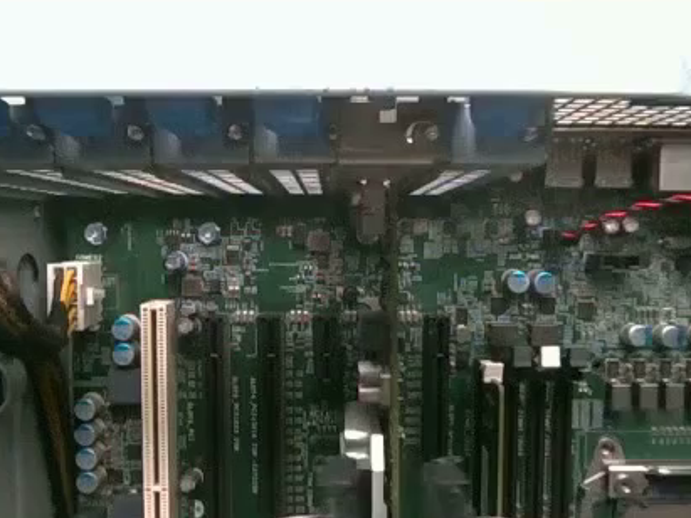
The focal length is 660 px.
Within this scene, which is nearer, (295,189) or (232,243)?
(295,189)

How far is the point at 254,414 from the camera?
0.247m

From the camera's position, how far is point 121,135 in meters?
0.136

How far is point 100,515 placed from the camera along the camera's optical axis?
0.786 feet

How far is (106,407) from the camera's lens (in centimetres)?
24.6

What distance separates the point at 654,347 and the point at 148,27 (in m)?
0.222

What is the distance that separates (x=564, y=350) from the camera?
0.240 metres

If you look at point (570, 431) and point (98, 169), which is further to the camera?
point (570, 431)

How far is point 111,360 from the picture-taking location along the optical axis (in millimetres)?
242

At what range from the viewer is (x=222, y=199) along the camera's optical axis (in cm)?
24.5

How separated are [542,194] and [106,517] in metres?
0.201

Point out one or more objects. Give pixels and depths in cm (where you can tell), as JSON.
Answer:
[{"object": "green motherboard", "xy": [273, 271], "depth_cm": 24.7}, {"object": "CPU socket", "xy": [675, 488], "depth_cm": 24.8}, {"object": "gpu", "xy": [394, 372]}]

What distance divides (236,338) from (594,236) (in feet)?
0.455

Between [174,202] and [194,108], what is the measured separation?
0.417ft

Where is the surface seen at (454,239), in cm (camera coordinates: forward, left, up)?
(24.7, -4.1, 0.7)

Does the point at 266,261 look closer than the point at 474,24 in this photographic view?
No

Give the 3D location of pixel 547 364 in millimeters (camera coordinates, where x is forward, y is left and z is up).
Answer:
(229, -70, -37)

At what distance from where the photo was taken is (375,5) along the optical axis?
0.315 ft
